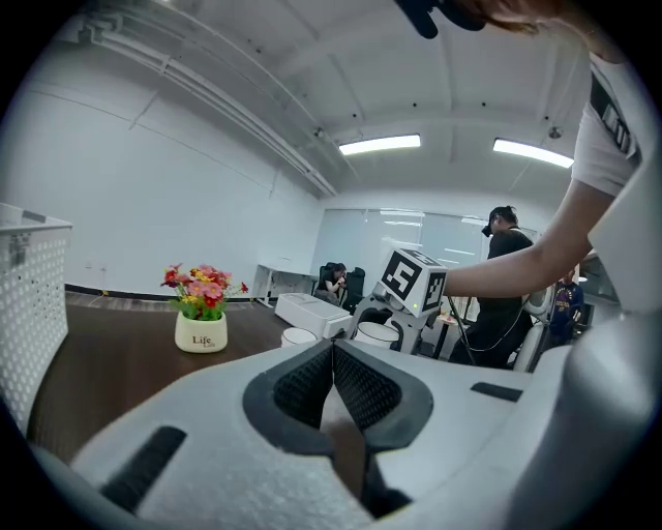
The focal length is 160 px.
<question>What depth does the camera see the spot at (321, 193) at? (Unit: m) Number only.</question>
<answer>3.83</answer>
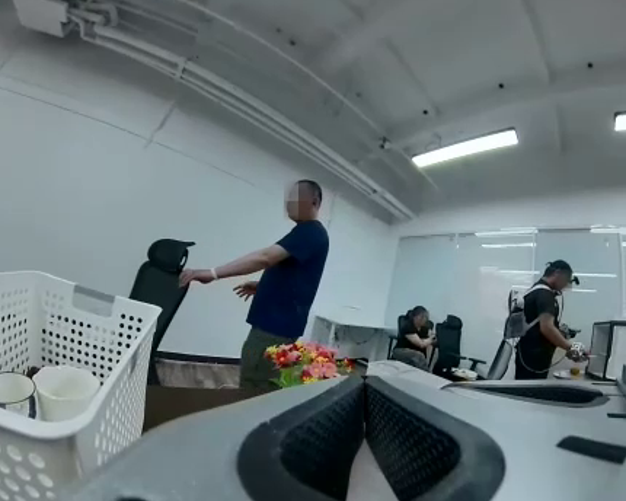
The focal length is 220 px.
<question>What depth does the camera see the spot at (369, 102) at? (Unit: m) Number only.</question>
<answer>2.83</answer>
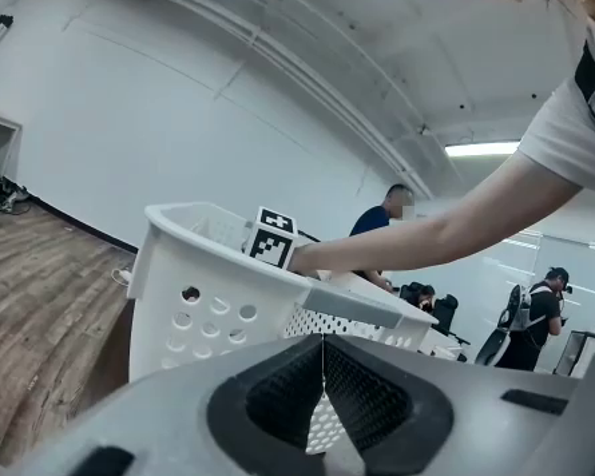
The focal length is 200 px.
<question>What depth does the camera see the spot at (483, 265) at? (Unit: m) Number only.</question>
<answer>2.20</answer>
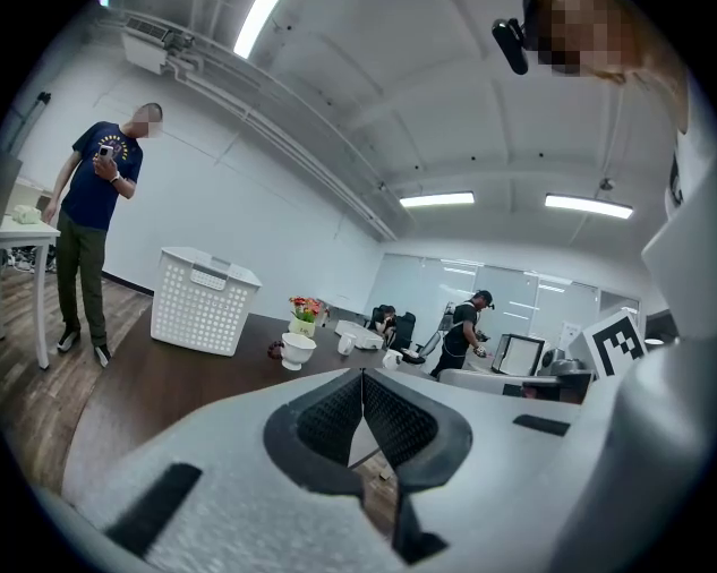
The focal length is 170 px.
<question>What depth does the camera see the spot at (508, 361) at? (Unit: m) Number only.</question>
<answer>1.36</answer>
